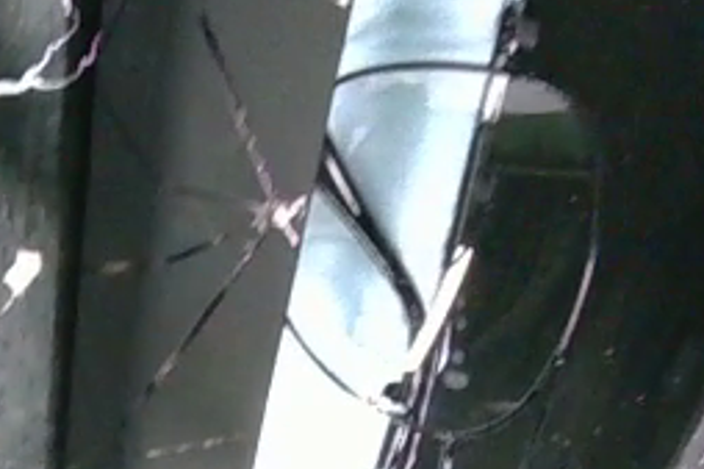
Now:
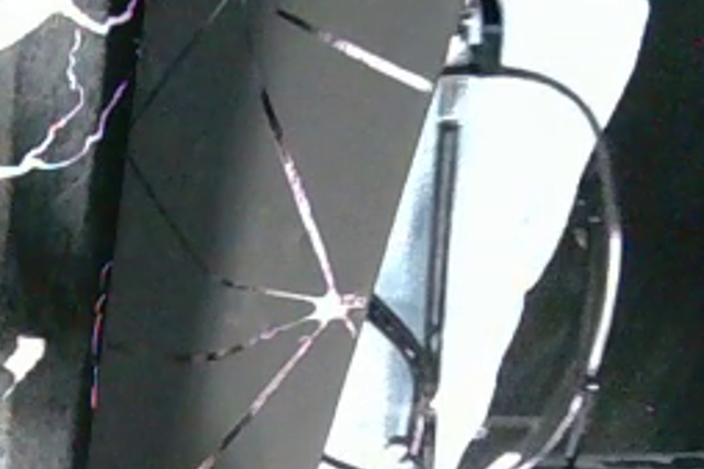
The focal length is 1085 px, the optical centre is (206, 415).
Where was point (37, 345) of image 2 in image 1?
[34, 261]
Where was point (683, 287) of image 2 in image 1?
[640, 234]
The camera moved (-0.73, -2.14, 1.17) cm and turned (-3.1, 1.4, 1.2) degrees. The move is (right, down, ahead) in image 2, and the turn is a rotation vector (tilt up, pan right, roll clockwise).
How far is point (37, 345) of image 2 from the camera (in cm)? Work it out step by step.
Match in image 1: (34, 261)
Lens distortion: small
Without the rotation = (34, 261) rotated by (3.1, -1.4, -1.2) degrees = (1, 204)
Disparity in y = 204 - 345 = -141 px
Pixels from centre = 204 - 415 = -211 px
Depth = (focal length × move down - pixels from centre × move ahead) / disparity = (1085 × (-2.14) - (-211) × 1.17) / (-141) = (-2321.9 - (-246.87)) / (-141) = -2075.03 / (-141) = 14.7 cm
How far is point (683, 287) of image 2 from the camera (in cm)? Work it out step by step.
Match in image 1: (640, 234)
Lens distortion: small
Without the rotation = (640, 234) rotated by (3.1, -1.4, -1.2) degrees = (610, 166)
Disparity in y = 166 - 287 = -121 px
Pixels from centre = 166 - 415 = -249 px
Depth = (focal length × move down - pixels from centre × move ahead) / disparity = (1085 × (-2.14) - (-249) × 1.17) / (-121) = (-2321.9 - (-291.33)) / (-121) = -2030.57 / (-121) = 16.8 cm
